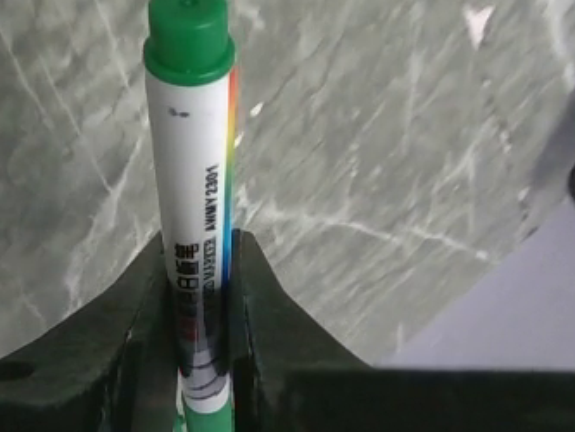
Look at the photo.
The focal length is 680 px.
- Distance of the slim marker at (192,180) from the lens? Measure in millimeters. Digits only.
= 92
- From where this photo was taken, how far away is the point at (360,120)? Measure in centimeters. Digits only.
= 22.4
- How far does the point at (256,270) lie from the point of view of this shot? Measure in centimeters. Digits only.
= 11.8
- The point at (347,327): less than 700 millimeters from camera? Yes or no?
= yes
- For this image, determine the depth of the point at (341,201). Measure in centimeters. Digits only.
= 25.8
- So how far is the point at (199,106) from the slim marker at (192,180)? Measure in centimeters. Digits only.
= 1.5
